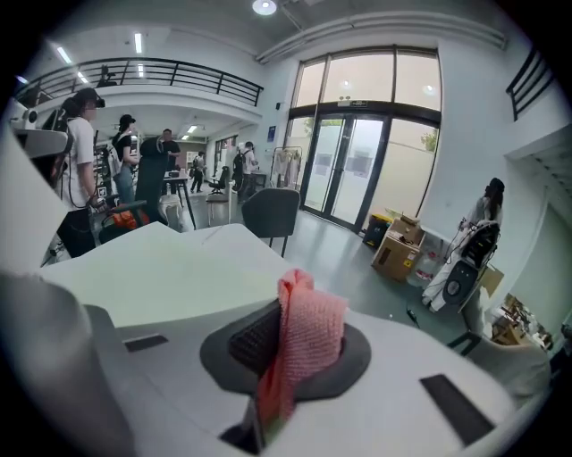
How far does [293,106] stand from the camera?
2919 mm

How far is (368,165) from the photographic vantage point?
7.450 ft

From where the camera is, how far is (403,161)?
1.83m

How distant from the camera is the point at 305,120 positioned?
287.1cm

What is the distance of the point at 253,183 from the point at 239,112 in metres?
2.16

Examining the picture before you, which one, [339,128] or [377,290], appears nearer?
[377,290]

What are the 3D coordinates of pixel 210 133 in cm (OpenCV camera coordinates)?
(-334.5, -424.0, 451.1)

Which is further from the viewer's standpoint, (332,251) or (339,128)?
(339,128)

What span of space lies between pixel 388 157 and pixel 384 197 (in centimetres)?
76.9

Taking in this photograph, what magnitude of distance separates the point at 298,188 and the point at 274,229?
8.740ft

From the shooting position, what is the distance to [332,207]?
300.9 centimetres

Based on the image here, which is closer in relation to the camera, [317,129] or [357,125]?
[357,125]

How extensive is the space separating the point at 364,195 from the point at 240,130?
4843 mm

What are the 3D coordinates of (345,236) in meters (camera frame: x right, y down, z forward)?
(1.094, 0.080, 2.520)

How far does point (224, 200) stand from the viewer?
6.001 feet

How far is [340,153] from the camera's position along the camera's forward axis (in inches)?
101.08

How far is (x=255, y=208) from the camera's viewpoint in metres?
0.88
